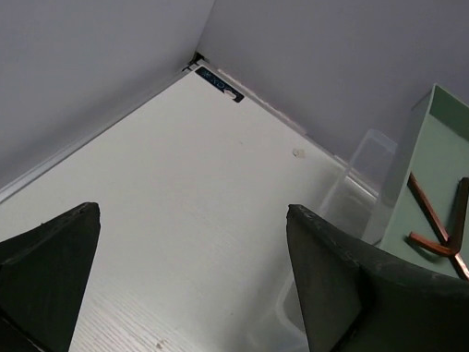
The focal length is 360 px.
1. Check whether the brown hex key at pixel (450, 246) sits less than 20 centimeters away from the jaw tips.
no
